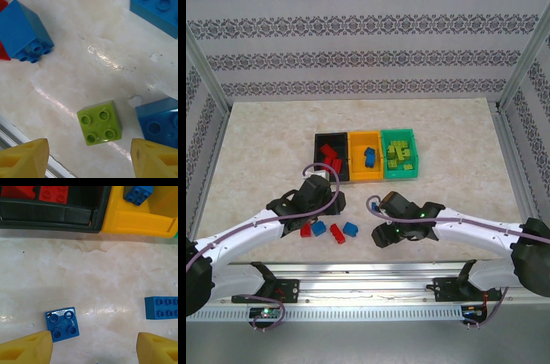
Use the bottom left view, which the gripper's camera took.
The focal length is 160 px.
Checking alignment with the longer blue lego at <163, 307>: does the arm go left or right?
Should be right.
At what distance from the camera does the longer blue lego at <163, 307> appear (mm)?
Roughly 216 mm from the viewpoint.
